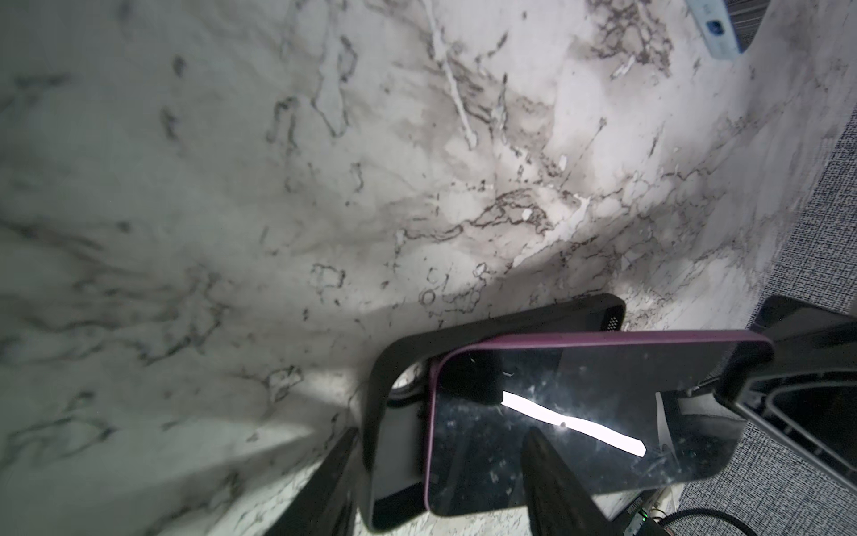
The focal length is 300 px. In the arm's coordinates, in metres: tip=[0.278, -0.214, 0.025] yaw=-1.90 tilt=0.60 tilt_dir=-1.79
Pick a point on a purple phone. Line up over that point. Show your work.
Purple phone: at (614, 391)
Spot straight below the gripper: (430, 438)
Offset right in the picture: about 0.067 m
Offset up in the picture: about 0.001 m
Picture right, in the arm's axes = (cos(yaw), sin(yaw)) = (cos(-1.90), sin(-1.90)) = (-0.323, -0.946)
Picture up, in the arm's axes = (-sin(yaw), cos(yaw)) = (0.946, -0.323)
Move = offset right * picture right + offset up * picture up = 0.067 * (-0.323, -0.946) + 0.001 * (0.946, -0.323) = (-0.021, -0.064) m
Target = tip + move = (0.278, -0.214) + (-0.021, -0.064) = (0.257, -0.278) m
Length of the move = sqrt((-0.021)^2 + (-0.064)^2) = 0.067 m
Already lined up (within 0.02 m)? 0.067 >= 0.02, so no
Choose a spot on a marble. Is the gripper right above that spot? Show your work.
Marble: at (301, 181)
Spot straight below the gripper: (430, 438)
Offset right in the picture: about -0.024 m
Offset up in the picture: about 0.075 m
Picture right, in the arm's axes = (cos(yaw), sin(yaw)) = (cos(-1.90), sin(-1.90)) = (-0.323, -0.946)
Picture up, in the arm's axes = (-sin(yaw), cos(yaw)) = (0.946, -0.323)
Move = offset right * picture right + offset up * picture up = -0.024 * (-0.323, -0.946) + 0.075 * (0.946, -0.323) = (0.079, -0.002) m
Target = tip + move = (0.278, -0.214) + (0.079, -0.002) = (0.357, -0.216) m
Length of the move = sqrt(0.079^2 + (-0.002)^2) = 0.079 m
Lined up (within 0.02 m)? 0.079 >= 0.02, so no
